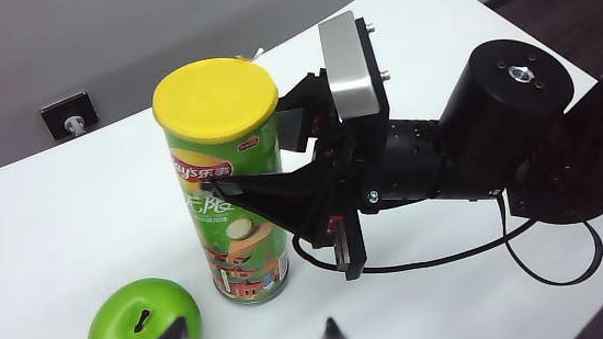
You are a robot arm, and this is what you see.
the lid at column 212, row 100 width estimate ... 7.0 centimetres
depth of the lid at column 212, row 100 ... 28.5 centimetres
